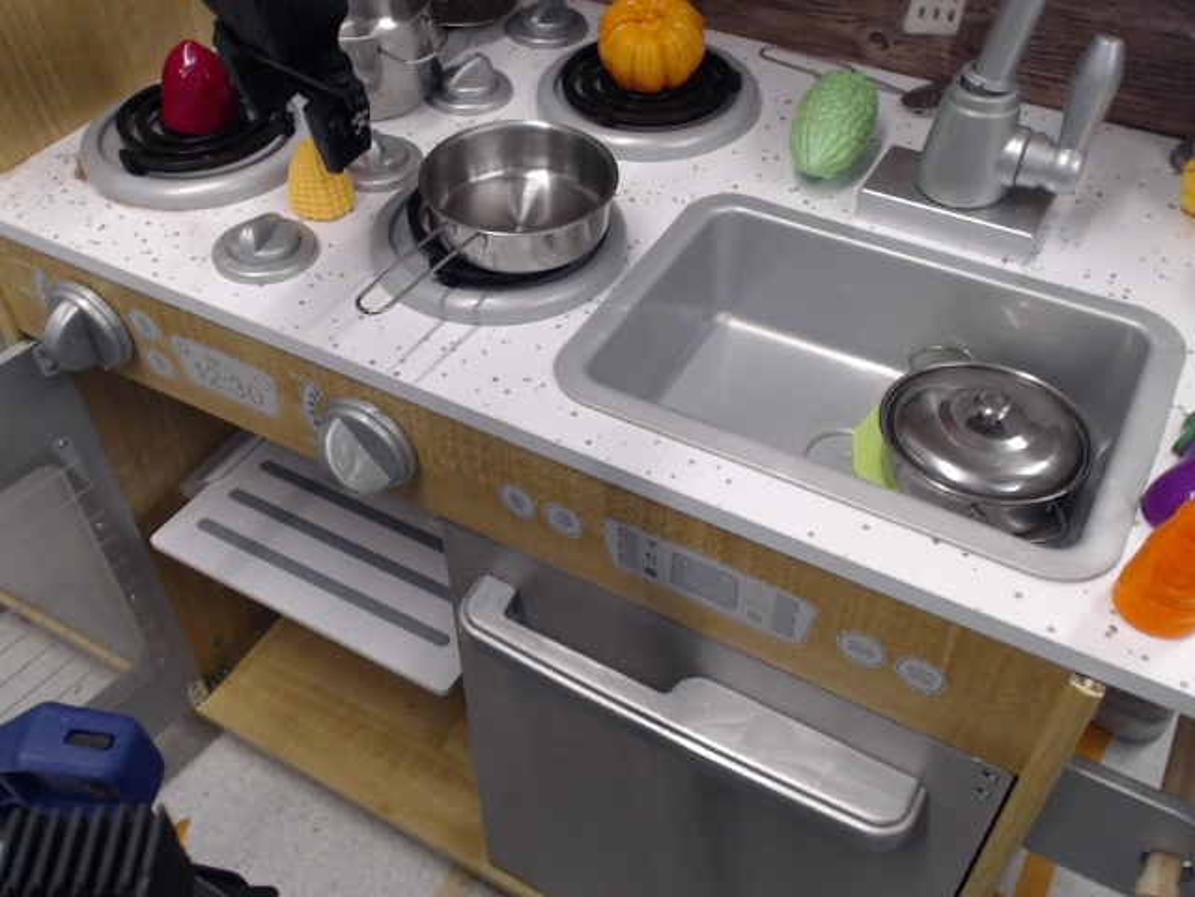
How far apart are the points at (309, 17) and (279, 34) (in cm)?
1.8
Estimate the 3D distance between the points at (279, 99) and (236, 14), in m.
0.083
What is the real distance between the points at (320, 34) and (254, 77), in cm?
6.1
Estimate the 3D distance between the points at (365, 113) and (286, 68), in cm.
4.0
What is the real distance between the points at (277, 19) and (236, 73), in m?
0.071
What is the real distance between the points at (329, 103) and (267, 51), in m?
0.035
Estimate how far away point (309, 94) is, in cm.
54.6
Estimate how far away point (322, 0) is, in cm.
52.3
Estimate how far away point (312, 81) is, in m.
0.522
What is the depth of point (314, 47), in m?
0.531
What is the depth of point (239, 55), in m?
0.559
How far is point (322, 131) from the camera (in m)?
0.543
